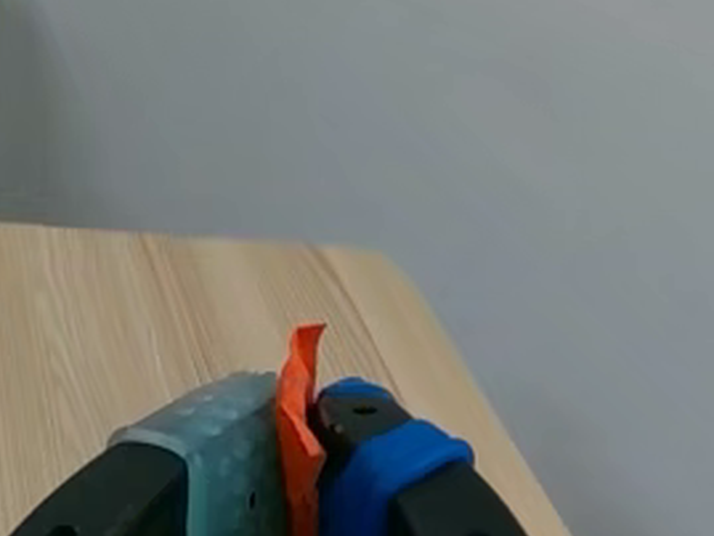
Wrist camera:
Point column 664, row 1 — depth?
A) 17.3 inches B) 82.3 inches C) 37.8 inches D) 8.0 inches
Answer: C
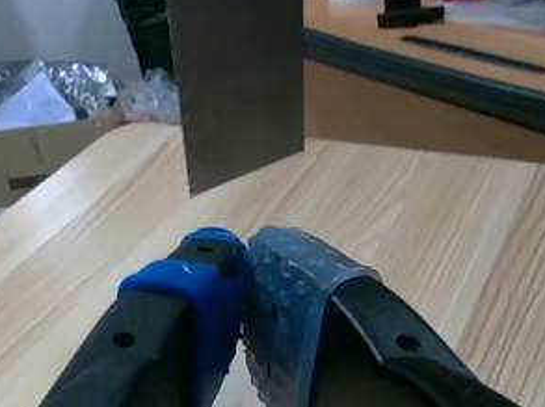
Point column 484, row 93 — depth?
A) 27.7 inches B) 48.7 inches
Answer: A
